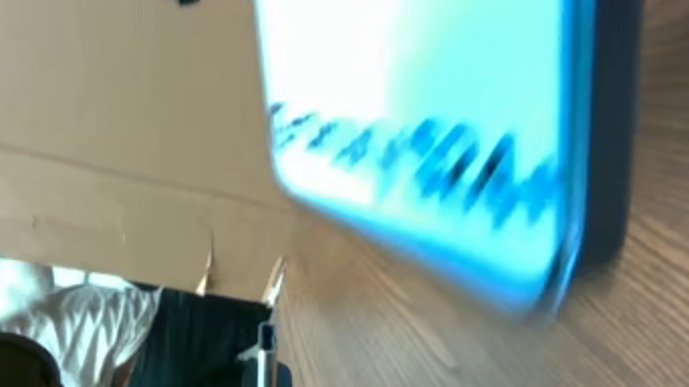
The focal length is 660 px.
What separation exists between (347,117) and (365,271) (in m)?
0.60

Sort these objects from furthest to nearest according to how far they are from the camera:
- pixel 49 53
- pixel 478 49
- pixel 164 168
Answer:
pixel 164 168 → pixel 49 53 → pixel 478 49

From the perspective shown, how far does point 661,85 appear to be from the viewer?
0.37m

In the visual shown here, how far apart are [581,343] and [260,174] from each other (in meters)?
0.59

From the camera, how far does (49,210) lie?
2.766 feet

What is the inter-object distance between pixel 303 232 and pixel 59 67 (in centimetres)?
38.5

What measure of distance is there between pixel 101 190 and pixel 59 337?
453 mm

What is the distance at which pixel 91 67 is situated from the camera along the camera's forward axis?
81.5cm

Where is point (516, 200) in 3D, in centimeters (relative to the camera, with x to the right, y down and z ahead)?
(1.6, 0.1, 6.4)

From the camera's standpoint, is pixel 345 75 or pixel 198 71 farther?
pixel 198 71

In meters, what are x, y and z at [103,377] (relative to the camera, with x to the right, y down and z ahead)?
(-0.452, 0.346, 1.171)

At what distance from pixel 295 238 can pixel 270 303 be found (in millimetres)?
116

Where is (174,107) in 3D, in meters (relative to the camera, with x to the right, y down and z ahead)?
(-0.225, -0.112, 0.854)

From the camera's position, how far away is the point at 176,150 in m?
0.87

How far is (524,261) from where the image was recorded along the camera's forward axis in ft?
0.21

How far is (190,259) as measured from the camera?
3.023 ft

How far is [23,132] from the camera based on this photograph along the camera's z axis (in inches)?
31.92

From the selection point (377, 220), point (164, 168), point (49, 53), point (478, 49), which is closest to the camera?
point (478, 49)

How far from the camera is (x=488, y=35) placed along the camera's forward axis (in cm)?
6.3

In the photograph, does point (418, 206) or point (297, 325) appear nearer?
point (418, 206)

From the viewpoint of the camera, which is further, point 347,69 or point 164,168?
point 164,168

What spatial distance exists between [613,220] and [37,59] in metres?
0.86

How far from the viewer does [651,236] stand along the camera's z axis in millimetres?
357
